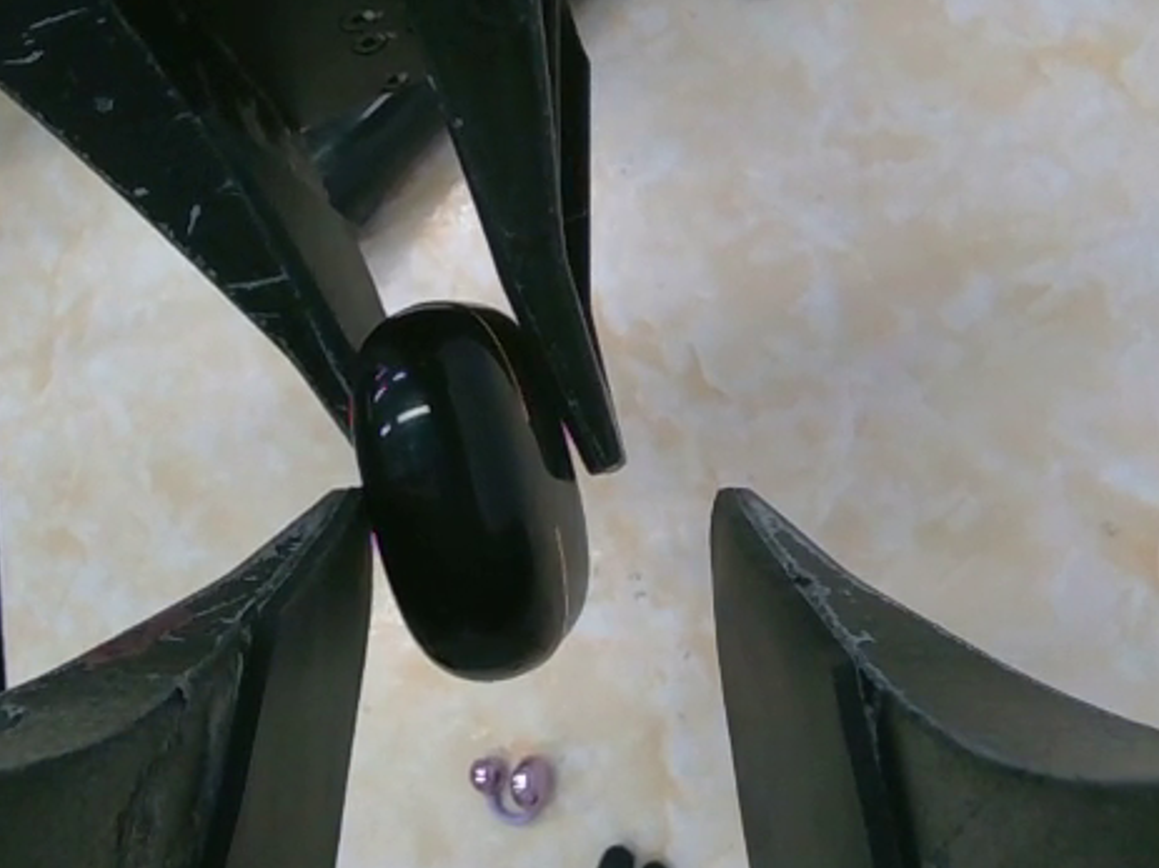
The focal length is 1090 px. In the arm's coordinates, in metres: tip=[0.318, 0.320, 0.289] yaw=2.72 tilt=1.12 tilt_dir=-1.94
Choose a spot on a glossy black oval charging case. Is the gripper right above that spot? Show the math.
Glossy black oval charging case: pixel (459, 436)
Spot straight below the gripper: (545, 511)
Gap right in the picture ≈ -0.010 m
Gap up in the picture ≈ 0.008 m
Picture right, in the arm's axes = (cos(yaw), sin(yaw)) = (cos(2.72), sin(2.72)) = (-0.912, 0.409)
Picture up, in the arm's axes = (-sin(yaw), cos(yaw)) = (-0.409, -0.912)
Move = gap right × picture right + gap up × picture up = -0.010 × (-0.912, 0.409) + 0.008 × (-0.409, -0.912) = (0.006, -0.011) m
Target = tip + move = (0.318, 0.320) + (0.006, -0.011) = (0.324, 0.309) m
Distance to move = √(0.006² + (-0.011)²) = 0.013 m
Lined up (within 0.02 m)? 0.013 < 0.02, so yes
